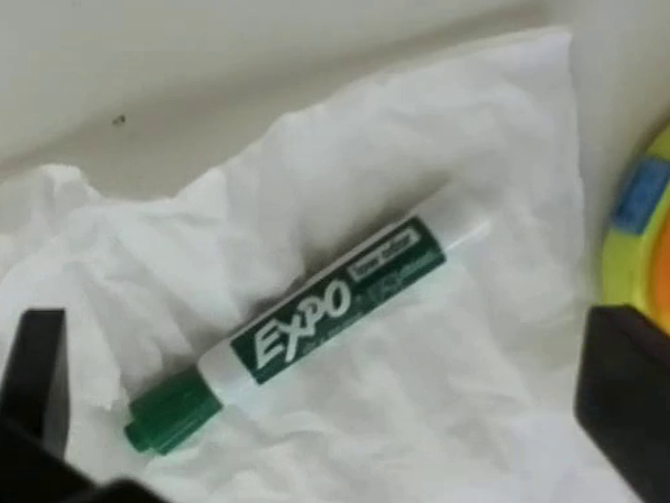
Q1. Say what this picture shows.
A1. A green Expo marker lies on a crumpled white sheet between dark gripper fingers, with part of a yellow, blue and orange object at the right edge.

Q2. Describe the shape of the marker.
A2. Long and cylindrical

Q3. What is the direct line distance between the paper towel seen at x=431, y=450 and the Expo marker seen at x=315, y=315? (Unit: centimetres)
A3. 7 centimeters.

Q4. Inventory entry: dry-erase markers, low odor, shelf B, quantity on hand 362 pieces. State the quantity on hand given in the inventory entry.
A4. 362 pieces

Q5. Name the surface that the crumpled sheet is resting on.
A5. A plain off-white surface

